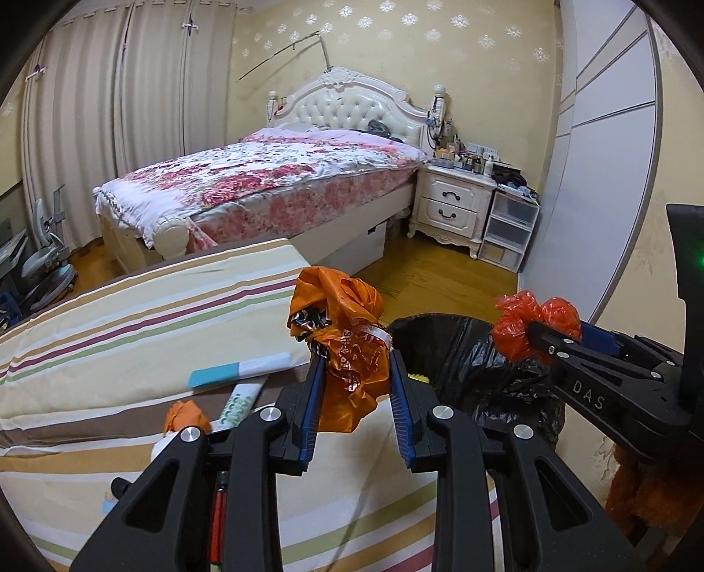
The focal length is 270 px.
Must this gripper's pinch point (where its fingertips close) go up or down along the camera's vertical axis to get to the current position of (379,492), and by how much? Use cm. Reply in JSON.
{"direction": "down", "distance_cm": 9.3}

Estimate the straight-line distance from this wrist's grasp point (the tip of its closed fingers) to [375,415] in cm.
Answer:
8.3

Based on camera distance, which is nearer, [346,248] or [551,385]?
[551,385]

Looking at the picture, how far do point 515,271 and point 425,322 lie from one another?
1.648 m

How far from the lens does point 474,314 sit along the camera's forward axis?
130.0 centimetres

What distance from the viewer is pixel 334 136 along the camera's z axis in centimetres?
179.3

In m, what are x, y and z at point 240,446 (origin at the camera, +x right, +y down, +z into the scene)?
(-0.031, 0.041, 0.060)

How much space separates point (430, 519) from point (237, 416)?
152 millimetres

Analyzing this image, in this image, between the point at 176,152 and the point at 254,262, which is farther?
the point at 176,152

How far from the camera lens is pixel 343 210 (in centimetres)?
113.6

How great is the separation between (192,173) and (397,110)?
1.698 m

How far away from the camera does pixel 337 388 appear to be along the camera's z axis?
0.111 metres

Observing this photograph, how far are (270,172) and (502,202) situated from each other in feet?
4.795

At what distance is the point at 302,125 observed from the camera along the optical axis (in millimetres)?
2159

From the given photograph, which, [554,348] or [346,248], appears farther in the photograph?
[346,248]

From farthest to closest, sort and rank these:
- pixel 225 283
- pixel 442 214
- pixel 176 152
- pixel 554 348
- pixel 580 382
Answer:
pixel 176 152, pixel 442 214, pixel 225 283, pixel 554 348, pixel 580 382

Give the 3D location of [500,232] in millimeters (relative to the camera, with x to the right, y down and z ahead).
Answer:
(990, -436, 1629)

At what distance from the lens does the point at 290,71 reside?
6.842 ft

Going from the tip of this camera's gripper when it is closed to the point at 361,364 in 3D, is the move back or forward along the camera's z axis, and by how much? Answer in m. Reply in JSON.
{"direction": "back", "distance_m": 0.021}

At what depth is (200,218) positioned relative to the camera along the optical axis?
579 mm

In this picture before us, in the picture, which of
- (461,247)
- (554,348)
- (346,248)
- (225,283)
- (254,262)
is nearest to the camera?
(554,348)

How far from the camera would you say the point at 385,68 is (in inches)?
66.63

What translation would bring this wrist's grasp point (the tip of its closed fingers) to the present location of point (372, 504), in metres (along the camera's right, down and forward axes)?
(0.010, 0.098, 0.004)

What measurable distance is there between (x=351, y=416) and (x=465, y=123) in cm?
225.8

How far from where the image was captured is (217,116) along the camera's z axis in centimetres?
234.5

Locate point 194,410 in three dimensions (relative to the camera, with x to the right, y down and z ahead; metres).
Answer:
(-0.122, 0.087, 0.164)

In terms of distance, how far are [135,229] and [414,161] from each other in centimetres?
148.9
